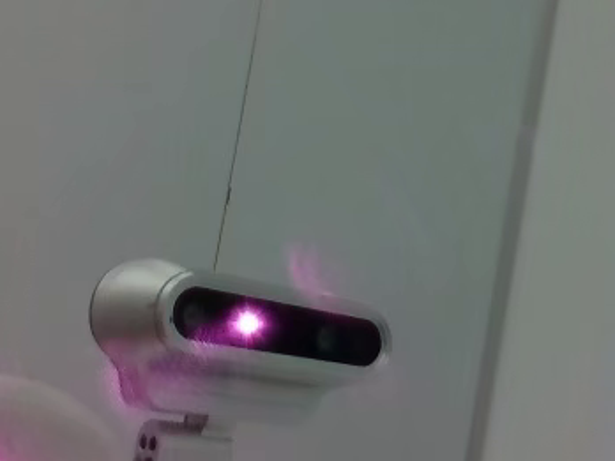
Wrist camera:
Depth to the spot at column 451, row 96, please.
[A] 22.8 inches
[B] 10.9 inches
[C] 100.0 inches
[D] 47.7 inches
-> [D]
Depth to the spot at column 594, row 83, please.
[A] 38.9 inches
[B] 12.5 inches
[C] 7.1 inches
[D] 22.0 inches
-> [A]
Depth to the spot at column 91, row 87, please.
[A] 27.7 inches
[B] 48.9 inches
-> [B]
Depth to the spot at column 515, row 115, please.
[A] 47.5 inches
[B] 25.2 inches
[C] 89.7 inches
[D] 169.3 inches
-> [A]
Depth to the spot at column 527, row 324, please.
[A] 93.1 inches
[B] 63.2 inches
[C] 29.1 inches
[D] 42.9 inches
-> [D]
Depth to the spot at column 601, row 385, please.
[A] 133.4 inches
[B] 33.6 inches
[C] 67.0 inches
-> [B]
